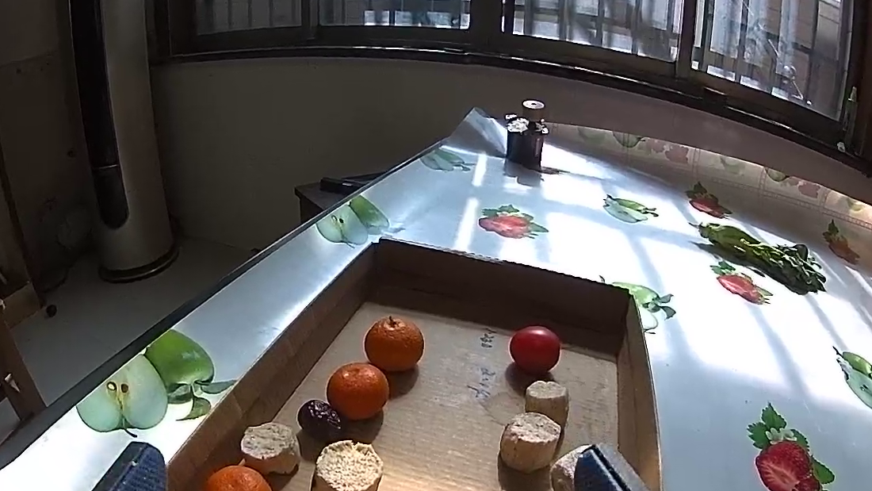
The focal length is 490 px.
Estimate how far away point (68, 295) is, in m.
1.76
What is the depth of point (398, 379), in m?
0.29
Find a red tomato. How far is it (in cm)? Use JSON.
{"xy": [533, 346], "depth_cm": 28.7}
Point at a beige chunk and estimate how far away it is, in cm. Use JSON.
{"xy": [349, 468], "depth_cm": 21.1}
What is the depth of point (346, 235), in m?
0.44
